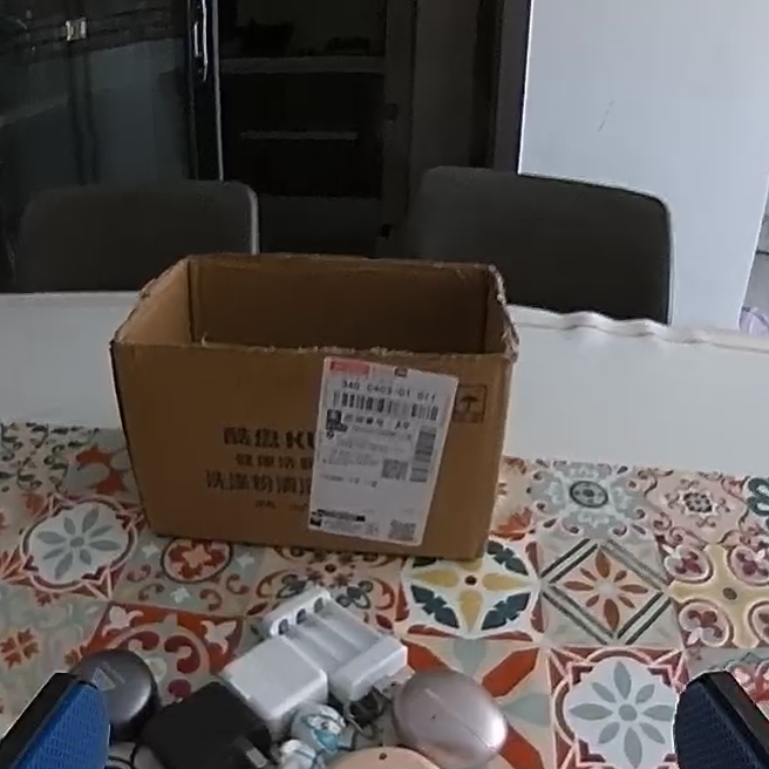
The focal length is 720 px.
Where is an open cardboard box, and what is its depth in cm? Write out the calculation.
Position in the image: (317, 403)
Edges: (114, 392), (508, 415)
Size in pixels = √((508 − 114)² + (415 − 392)²) = 395 px
True size ≈ 23.4 cm
Depth = focal length × true size ÷ size in pixels = 720 × 23.4 ÷ 395 = 42.7 cm
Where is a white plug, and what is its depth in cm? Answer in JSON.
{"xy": [278, 679], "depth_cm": 36.7}
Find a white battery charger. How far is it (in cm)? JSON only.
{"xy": [340, 632], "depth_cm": 42.0}
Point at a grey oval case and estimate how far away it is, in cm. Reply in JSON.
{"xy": [451, 714], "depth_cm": 35.1}
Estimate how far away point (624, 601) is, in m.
0.46
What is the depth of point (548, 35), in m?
1.30
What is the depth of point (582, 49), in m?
1.31
